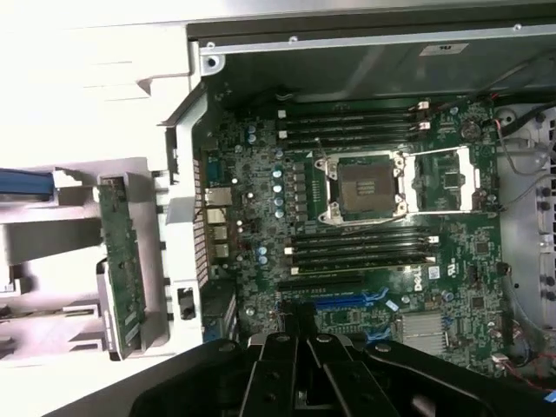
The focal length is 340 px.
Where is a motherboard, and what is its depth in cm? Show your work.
Position in the image: (352, 210)
Edge pixels: (350, 102), (360, 338)
Size in pixels = √((360 − 350)² + (338 − 102)²) = 236 px
True size ≈ 24.7 cm
Distance from the camera = focal length × true size / size in pixels = 340 × 24.7 / 236 = 35.6 cm
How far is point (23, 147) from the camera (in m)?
0.369
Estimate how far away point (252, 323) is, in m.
0.359
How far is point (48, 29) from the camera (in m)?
0.366
